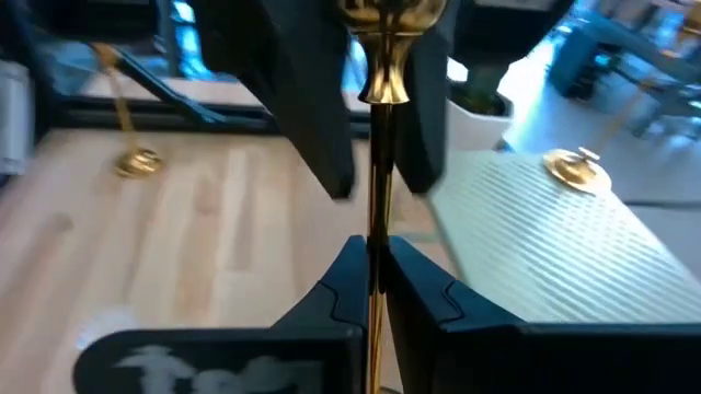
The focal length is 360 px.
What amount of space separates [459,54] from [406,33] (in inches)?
3.30

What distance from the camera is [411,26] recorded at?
7.6cm

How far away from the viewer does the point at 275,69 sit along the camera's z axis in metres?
0.09

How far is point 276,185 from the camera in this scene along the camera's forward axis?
1.814 feet

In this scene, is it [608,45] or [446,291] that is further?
[608,45]

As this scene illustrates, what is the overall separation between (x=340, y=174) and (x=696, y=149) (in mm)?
3799

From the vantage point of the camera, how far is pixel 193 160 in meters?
0.57

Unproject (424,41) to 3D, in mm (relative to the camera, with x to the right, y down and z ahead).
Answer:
(18, -37, 86)

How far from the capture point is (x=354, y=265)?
3.26 inches

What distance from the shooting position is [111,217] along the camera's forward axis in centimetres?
46.3

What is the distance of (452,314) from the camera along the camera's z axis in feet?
0.20

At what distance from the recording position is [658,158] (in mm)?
2542

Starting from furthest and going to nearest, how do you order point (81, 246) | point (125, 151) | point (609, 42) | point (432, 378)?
point (609, 42) → point (125, 151) → point (81, 246) → point (432, 378)

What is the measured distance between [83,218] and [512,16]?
524 mm

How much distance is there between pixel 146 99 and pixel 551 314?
27.30 inches

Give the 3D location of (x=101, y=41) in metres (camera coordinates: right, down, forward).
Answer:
(-0.086, -0.053, 0.122)

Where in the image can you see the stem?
(377, 257)

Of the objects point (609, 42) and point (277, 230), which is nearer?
point (277, 230)
